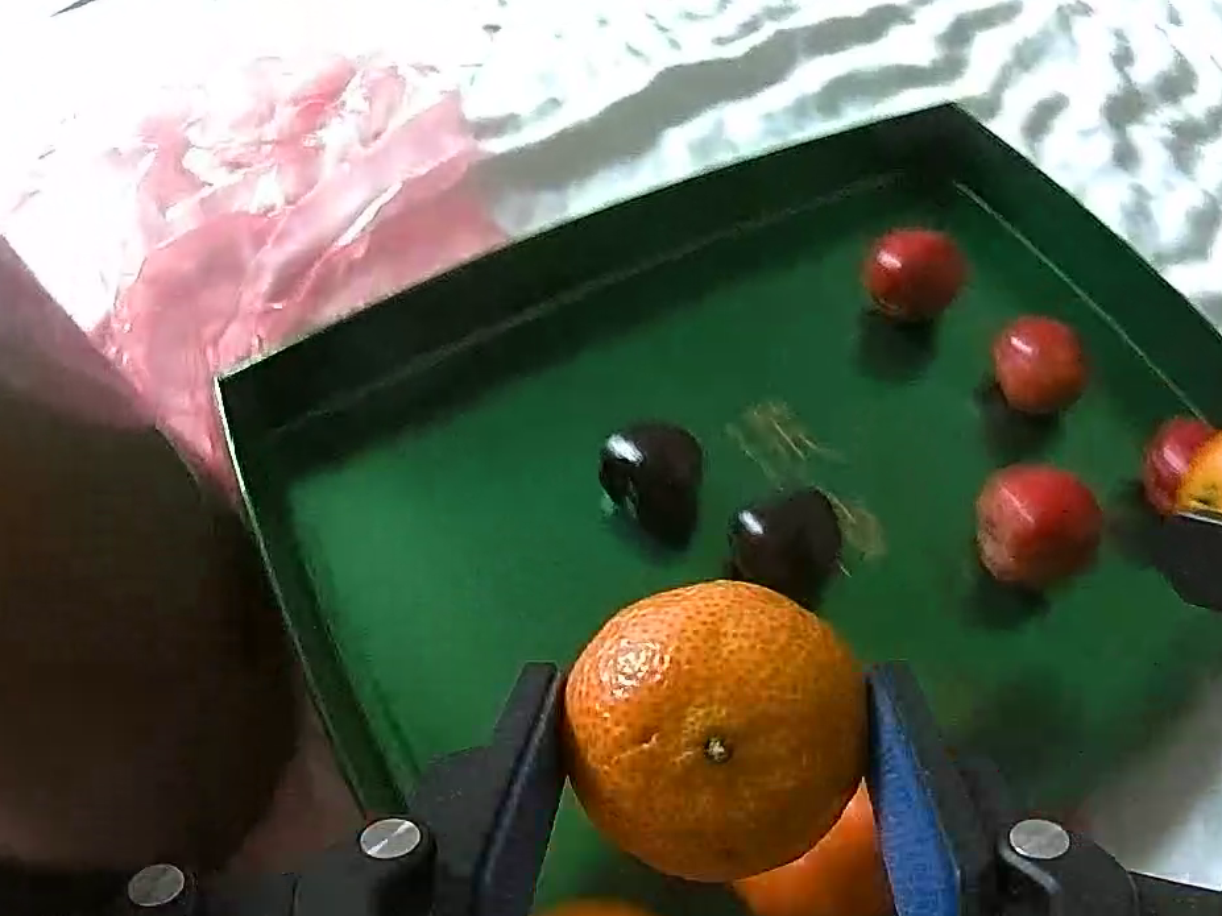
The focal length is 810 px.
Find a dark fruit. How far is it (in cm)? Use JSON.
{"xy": [649, 463], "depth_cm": 21.3}
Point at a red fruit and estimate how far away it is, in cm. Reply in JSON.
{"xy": [1036, 517], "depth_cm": 20.1}
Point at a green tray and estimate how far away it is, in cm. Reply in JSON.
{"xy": [443, 541], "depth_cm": 22.0}
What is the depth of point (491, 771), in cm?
9.0
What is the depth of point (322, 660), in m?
0.18
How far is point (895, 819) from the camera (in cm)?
9.5
